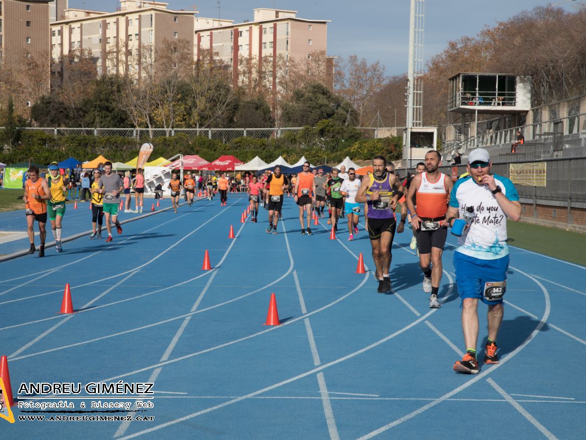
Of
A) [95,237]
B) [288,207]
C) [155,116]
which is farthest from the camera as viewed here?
[155,116]

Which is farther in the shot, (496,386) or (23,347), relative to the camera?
(23,347)

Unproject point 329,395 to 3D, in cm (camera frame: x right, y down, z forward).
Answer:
(29, 142, 592)

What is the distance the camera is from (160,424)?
5.21 meters

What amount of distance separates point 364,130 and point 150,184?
2540cm

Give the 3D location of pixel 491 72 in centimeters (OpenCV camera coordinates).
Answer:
(1796, -1334, 6640)

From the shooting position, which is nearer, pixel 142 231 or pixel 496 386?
pixel 496 386

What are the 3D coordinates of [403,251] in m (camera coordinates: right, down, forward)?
(2.59, 0.75, 17.23)

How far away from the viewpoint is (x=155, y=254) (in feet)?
53.5

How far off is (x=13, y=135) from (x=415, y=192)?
63770 mm

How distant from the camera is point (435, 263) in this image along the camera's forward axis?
388 inches

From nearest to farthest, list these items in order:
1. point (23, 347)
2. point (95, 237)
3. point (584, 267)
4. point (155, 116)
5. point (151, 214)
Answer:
1. point (23, 347)
2. point (584, 267)
3. point (95, 237)
4. point (151, 214)
5. point (155, 116)

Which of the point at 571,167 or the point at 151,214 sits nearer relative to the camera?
the point at 571,167

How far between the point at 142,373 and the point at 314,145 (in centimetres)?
6195

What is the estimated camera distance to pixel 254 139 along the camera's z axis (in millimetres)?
69025

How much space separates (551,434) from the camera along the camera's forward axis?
199 inches

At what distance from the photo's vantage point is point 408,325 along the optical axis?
8.74 meters

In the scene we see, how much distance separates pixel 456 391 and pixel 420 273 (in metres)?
7.41

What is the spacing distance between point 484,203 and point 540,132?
121 feet

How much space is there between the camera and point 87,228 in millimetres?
23409

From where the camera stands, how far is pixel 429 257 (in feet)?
33.6

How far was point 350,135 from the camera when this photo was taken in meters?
67.3

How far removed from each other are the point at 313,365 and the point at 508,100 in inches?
2169
